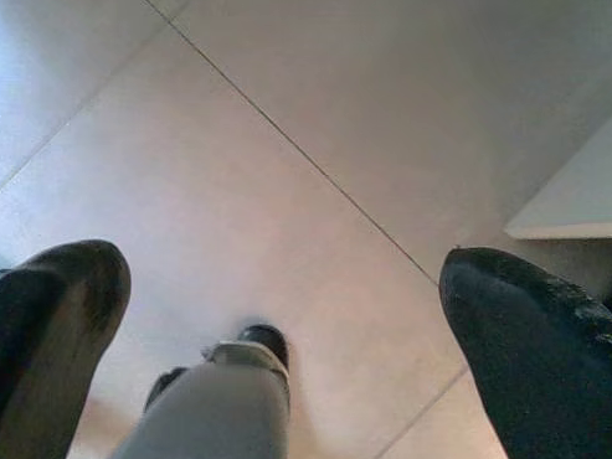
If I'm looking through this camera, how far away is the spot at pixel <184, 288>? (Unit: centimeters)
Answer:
60.6 cm
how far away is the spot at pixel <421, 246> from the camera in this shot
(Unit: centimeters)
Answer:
62.0 cm
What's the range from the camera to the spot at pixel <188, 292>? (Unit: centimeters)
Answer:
60.6 cm
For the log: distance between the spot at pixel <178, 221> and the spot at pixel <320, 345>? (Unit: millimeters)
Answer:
228 mm
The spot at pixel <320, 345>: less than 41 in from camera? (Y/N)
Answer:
Y
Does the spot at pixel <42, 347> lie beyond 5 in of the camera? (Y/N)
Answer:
N
